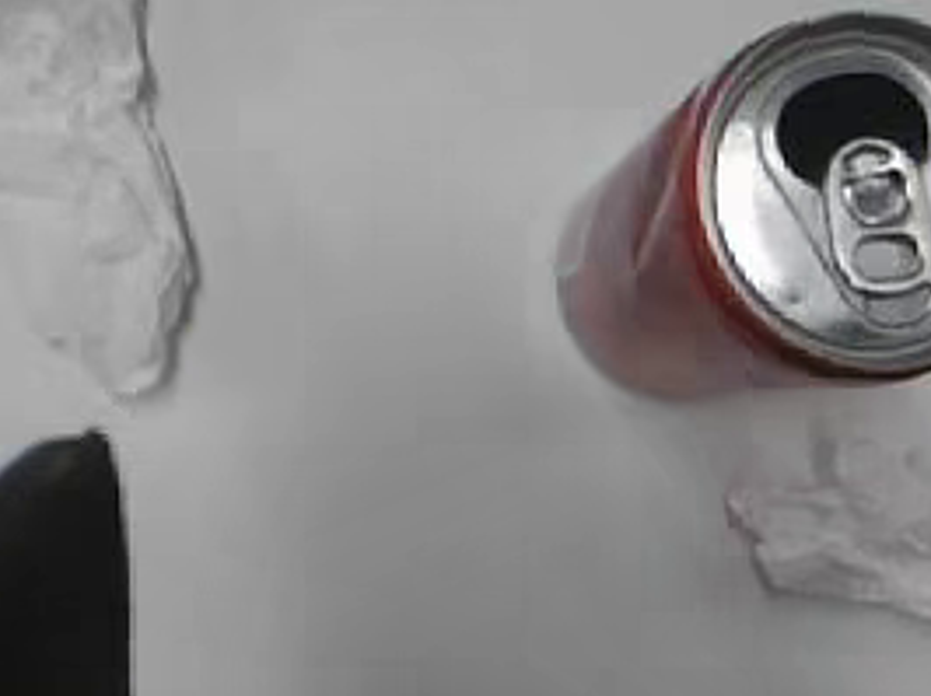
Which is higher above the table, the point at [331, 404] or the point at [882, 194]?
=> point at [882, 194]
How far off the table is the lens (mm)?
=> 384
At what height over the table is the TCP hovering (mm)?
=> 260
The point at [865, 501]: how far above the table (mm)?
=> 33
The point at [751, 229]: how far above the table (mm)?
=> 140
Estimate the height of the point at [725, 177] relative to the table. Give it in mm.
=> 139
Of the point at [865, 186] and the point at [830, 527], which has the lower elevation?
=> point at [830, 527]
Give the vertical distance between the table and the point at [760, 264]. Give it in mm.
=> 140
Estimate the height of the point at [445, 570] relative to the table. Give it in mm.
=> 0
